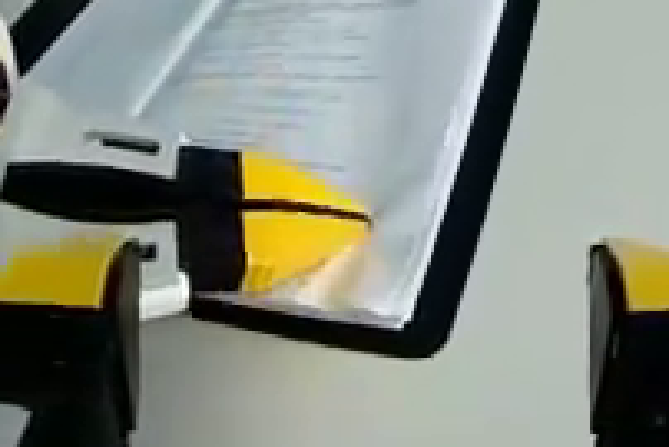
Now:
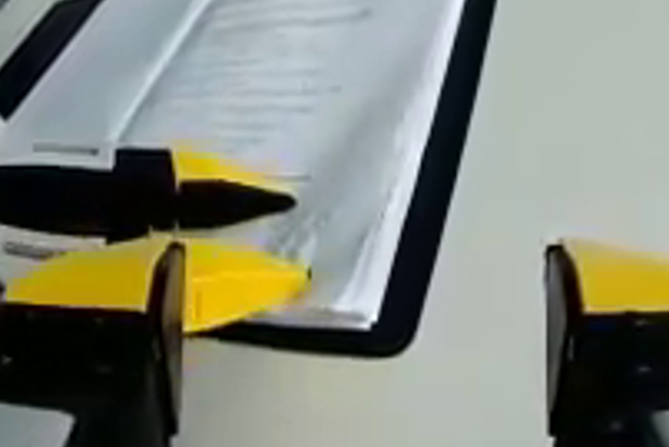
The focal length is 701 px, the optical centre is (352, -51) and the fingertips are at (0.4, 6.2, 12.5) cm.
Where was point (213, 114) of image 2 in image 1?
[244, 96]
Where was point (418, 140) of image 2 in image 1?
[458, 134]
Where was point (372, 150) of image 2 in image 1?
[410, 142]
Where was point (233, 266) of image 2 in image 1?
[264, 255]
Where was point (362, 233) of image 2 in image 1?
[398, 227]
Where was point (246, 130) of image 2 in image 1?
[279, 115]
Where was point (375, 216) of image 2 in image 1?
[413, 210]
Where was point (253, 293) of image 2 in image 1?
[285, 284]
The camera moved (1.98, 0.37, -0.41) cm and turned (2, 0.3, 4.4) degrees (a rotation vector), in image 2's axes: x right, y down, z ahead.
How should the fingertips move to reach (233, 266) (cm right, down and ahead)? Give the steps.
Match in image 1: (264, 255)
Lens distortion: too large to triangulate
Depth by eye ~ 20.5 cm
Right of the camera ~ -3.8 cm
Down from the camera ~ 10.1 cm
Offset = (right, down, depth) - fingertips = (-3.8, 10.1, 20.5) - (0.4, 6.2, 12.5) = (-4.2, 3.9, 8.0) cm
Between the fingers? no
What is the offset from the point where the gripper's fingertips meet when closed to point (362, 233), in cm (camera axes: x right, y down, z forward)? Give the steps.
Match in image 1: (398, 227)
Lens distortion: too large to triangulate
Depth by eye ~ 22.6 cm
Right of the camera ~ 0.3 cm
Down from the camera ~ 9.7 cm
Offset = (right, down, depth) - fingertips = (0.3, 9.7, 22.6) - (0.4, 6.2, 12.5) = (-0.1, 3.5, 10.1) cm
Between the fingers? no
